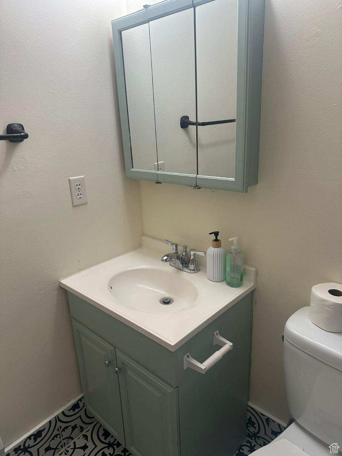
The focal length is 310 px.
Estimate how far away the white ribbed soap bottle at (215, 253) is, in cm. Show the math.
Endpoints: (215, 231), (215, 282)
Actual size ≈ 20.9 cm
Size in pixels = 282 - 231 = 51 px
Depth = focal length × actual size / size in pixels = 310 × 20.9 / 51 = 127.0 cm
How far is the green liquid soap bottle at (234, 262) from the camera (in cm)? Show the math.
Endpoints: (235, 236), (234, 287)
Actual size ≈ 20.4 cm
Size in pixels = √((235 - 234)² + (287 - 236)²) = 51 px
Depth = focal length × actual size / size in pixels = 310 × 20.4 / 51 = 124.0 cm
